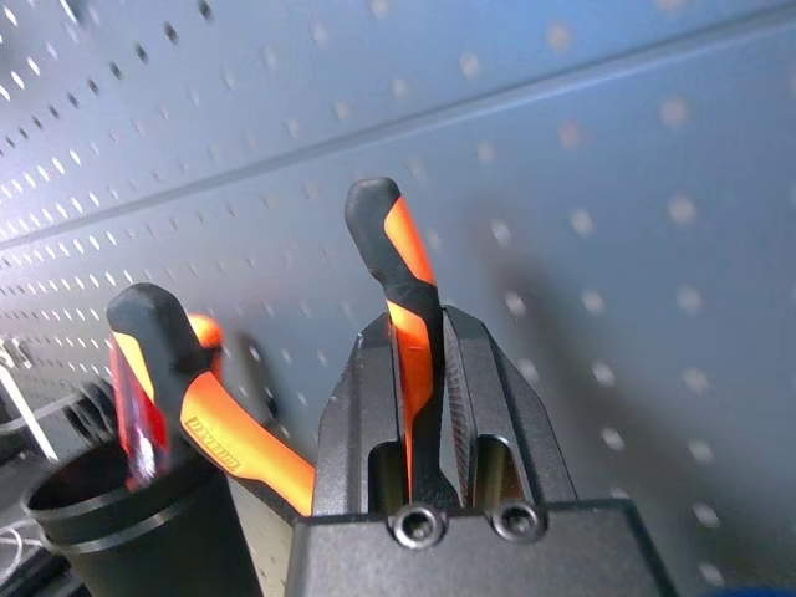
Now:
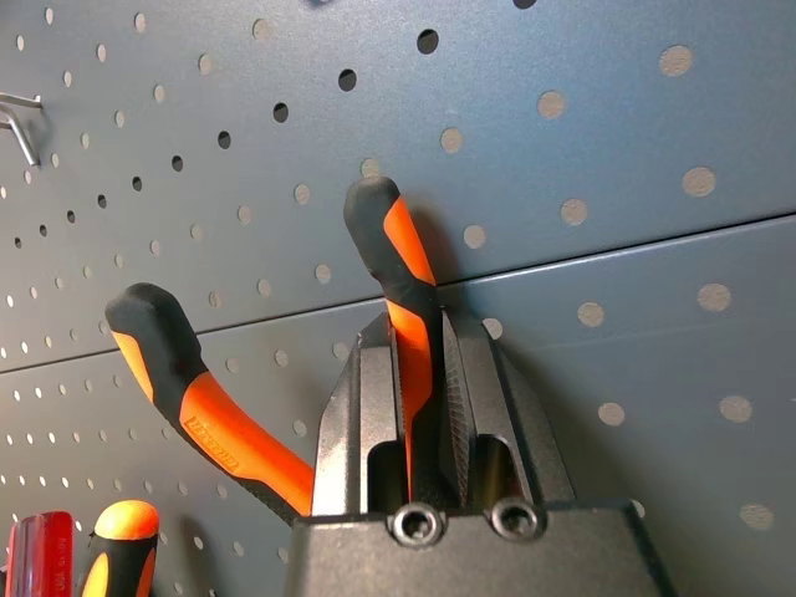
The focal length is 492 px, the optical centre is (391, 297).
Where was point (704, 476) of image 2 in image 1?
[654, 275]
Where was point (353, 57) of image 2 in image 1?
out of view
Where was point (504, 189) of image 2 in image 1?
[496, 19]
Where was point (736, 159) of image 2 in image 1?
out of view
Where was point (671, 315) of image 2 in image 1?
[636, 133]
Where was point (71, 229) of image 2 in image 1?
[119, 85]
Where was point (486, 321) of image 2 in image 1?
[480, 148]
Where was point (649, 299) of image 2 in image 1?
[619, 119]
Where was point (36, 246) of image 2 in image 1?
[91, 105]
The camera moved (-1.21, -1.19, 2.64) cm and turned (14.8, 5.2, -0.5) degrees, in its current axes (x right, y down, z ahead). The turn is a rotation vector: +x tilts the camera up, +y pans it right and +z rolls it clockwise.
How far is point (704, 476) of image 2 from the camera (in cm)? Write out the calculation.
Match in image 1: (654, 275)
Lens distortion: small
Without the rotation = (654, 275) rotated by (-14.8, -5.2, 0.5) degrees = (604, 404)
Disparity in x = 604 - 704 = -100 px
Pixels from centre = 604 - 391 = 213 px
Depth = (focal length × move right - pixels from centre × move ahead) / disparity = (492 × (-1.21) - 213 × 2.64) / (-100) = (-595.32 - 562.32) / (-100) = -1157.64 / (-100) = 11.6 cm
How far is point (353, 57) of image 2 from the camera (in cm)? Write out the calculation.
Match in image 1: out of view, so can't triangulate
Estimated depth ≈ 13.4 cm
